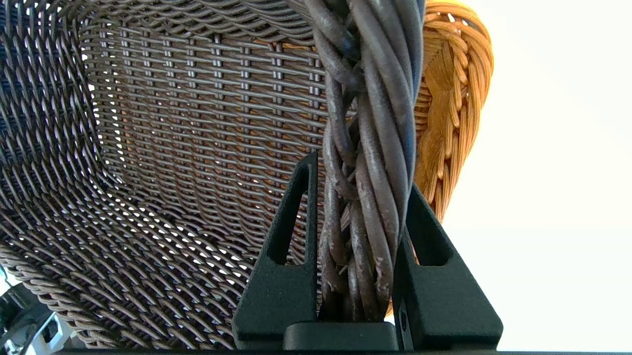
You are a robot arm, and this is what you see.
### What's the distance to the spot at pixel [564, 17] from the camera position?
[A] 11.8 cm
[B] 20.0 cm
[B] 20.0 cm

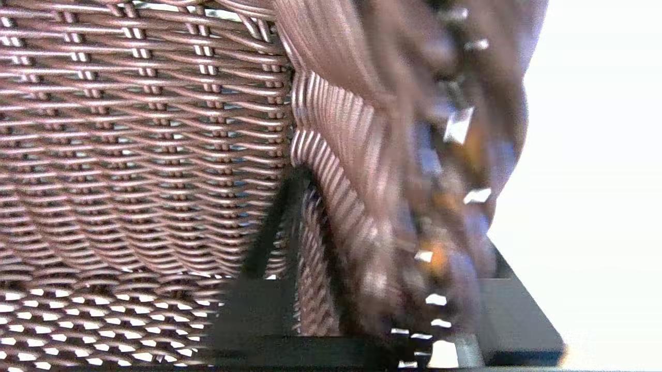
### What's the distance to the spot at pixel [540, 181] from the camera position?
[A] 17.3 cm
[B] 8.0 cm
[A] 17.3 cm

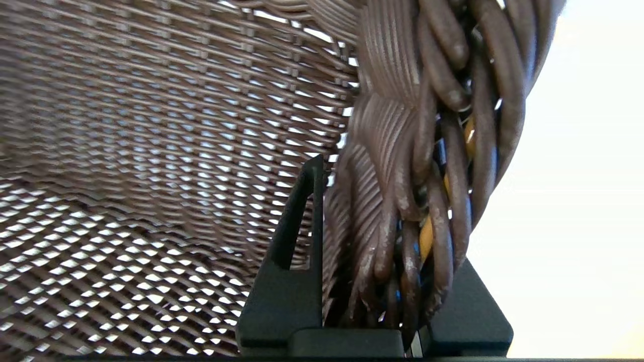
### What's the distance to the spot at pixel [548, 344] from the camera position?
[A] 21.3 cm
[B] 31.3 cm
[B] 31.3 cm

